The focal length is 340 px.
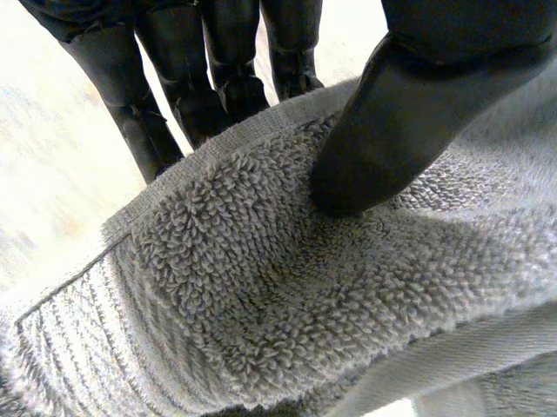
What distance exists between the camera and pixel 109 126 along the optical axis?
0.495 metres

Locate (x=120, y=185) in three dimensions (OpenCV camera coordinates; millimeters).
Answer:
(-236, -39, 506)

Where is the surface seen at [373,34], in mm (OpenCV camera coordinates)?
(180, -338, 646)

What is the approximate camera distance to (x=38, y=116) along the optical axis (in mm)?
456

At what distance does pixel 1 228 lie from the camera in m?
0.450

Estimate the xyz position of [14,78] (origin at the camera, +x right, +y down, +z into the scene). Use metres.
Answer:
(-0.344, -0.173, 0.440)

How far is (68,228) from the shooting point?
18.93 inches

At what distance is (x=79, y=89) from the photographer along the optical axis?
47.6 cm

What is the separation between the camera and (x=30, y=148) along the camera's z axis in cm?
45.2

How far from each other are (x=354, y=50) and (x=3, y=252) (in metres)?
0.647

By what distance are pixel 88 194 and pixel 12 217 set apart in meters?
0.096

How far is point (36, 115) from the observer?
1.491 ft

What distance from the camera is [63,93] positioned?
469 mm

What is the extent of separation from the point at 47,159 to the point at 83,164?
44 mm

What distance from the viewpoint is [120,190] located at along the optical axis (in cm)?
50.7
